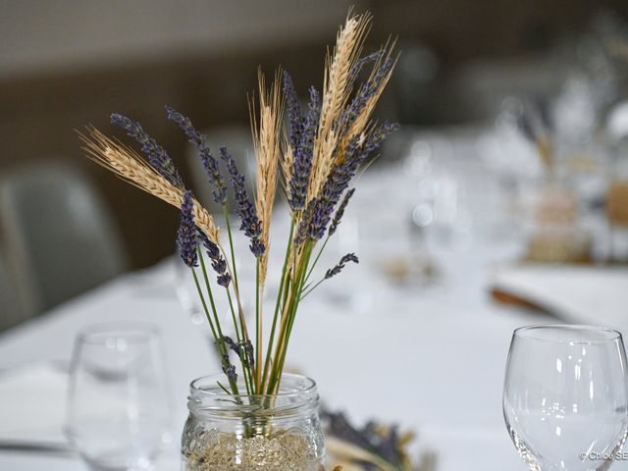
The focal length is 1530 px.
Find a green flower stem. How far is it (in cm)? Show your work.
Pixel: (277, 304)
Endpoints: (263, 387), (292, 218)
Span in pixels = sqrt((292 - 263)**2 + (387 - 218)**2) = 171 px
True span ~ 9.4 cm
Distance = focal length * true span / span in pixels = 1530 * 9.4 / 171 = 84.1 cm
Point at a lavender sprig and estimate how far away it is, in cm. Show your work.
Pixel: (304, 153)
Endpoints: (294, 209), (316, 89)
Span in pixels = sqrt((316 - 294)**2 + (209 - 89)**2) = 122 px
True span ~ 6.3 cm
Distance = focal length * true span / span in pixels = 1530 * 6.3 / 122 = 79.0 cm
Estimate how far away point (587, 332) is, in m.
0.90
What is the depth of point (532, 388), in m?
0.87
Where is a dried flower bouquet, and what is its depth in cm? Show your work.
Pixel: (308, 196)
Endpoints: (220, 385), (352, 17)
Span in pixels = sqrt((352 - 220)**2 + (385 - 17)**2) = 391 px
True span ~ 20.9 cm
Distance = focal length * true span / span in pixels = 1530 * 20.9 / 391 = 81.8 cm
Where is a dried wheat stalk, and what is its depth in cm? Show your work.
Pixel: (141, 176)
Endpoints: (79, 133), (219, 232)
Span in pixels = sqrt((219 - 79)**2 + (232 - 133)**2) = 171 px
True span ~ 9.0 cm
Distance = focal length * true span / span in pixels = 1530 * 9.0 / 171 = 80.5 cm
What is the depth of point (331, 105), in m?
0.81
